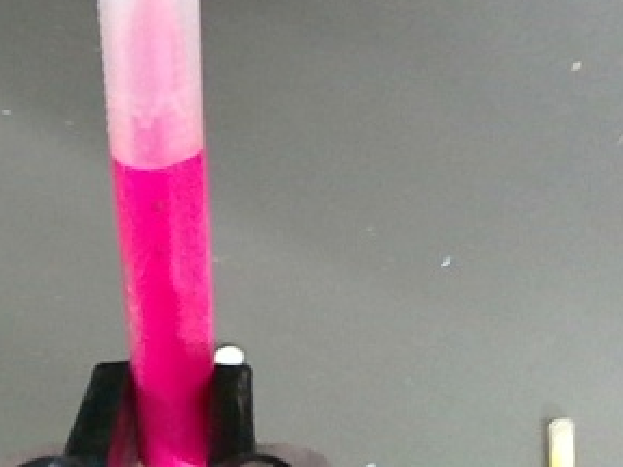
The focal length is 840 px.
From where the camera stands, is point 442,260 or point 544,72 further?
point 442,260

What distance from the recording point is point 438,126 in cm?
37.7

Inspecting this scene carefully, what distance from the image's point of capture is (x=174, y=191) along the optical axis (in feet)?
0.439

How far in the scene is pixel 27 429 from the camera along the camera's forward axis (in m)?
0.561

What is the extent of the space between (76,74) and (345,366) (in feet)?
0.873

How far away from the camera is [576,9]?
334mm

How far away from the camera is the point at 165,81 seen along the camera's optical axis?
0.411ft

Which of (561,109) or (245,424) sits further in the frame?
(561,109)

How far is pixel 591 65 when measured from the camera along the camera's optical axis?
0.358 metres

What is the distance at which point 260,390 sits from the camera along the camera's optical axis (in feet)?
1.775

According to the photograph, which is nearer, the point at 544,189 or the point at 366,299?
the point at 544,189

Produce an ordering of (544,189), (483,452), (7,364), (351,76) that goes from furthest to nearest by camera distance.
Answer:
(483,452) > (7,364) > (544,189) > (351,76)

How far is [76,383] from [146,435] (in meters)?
0.387

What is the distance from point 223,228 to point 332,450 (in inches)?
9.83

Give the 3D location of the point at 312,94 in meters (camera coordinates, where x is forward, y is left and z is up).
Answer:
(0.356, 0.000, 0.060)

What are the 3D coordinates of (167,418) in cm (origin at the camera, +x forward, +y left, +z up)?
(15.3, 2.6, -3.3)

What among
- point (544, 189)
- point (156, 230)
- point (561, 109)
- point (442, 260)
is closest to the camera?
point (156, 230)

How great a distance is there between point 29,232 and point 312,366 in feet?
0.649

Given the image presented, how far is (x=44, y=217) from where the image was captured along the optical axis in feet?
1.321

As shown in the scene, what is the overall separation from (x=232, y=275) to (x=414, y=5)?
0.608 feet

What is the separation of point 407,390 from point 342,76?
26.4 centimetres

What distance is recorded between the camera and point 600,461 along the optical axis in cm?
64.6

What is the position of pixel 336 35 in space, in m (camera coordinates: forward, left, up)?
(0.334, -0.010, 0.080)
